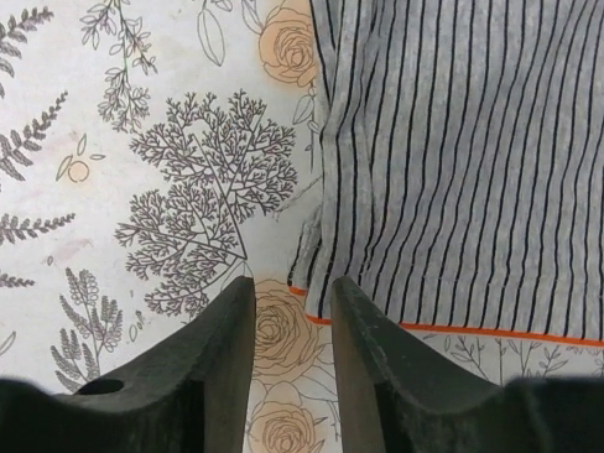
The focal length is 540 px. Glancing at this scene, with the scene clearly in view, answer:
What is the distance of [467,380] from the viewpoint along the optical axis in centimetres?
7.8

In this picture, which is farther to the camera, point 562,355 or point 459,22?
point 562,355

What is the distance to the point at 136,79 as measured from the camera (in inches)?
7.51

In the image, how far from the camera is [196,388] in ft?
0.245

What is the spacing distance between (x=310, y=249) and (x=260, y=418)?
0.224ft

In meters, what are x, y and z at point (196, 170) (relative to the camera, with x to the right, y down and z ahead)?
(-0.039, -0.021, 0.195)

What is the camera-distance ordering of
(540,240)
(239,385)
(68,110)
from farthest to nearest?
(540,240)
(68,110)
(239,385)

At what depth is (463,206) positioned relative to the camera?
0.673 feet

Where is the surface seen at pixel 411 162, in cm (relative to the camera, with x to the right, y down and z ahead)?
(4.0, -2.3, 19.6)

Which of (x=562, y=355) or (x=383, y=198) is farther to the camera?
(x=562, y=355)

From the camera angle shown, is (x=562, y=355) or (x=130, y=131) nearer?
(x=130, y=131)

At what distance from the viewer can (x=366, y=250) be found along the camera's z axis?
0.199 meters

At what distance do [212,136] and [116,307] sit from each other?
0.072 metres

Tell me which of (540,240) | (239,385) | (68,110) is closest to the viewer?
(239,385)

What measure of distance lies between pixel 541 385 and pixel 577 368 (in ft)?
0.713

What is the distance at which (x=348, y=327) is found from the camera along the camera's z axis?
10.7 cm

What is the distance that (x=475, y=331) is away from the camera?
0.698ft

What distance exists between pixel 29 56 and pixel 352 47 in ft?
0.371

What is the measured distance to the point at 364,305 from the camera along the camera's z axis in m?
0.118

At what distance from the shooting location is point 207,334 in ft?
0.328

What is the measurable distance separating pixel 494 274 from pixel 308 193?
8.1cm

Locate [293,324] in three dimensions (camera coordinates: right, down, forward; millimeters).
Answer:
(-3, 37, 204)

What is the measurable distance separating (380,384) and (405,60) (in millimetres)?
146
